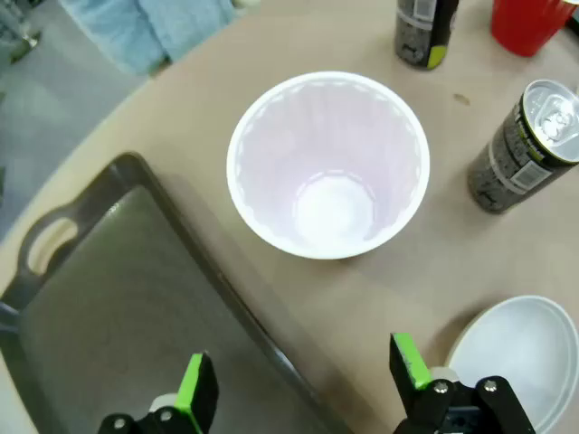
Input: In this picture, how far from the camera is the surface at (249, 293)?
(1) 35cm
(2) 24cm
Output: (2)
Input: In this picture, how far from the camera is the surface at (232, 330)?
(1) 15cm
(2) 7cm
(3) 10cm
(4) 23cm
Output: (4)
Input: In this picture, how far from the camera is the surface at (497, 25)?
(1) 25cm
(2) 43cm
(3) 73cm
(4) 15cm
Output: (1)
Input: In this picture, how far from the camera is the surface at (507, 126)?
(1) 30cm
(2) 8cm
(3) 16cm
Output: (3)
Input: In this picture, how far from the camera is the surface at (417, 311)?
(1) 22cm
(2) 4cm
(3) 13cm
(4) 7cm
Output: (1)
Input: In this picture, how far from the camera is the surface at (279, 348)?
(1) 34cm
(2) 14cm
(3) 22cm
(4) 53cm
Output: (3)
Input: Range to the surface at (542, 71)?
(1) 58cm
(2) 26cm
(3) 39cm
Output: (2)
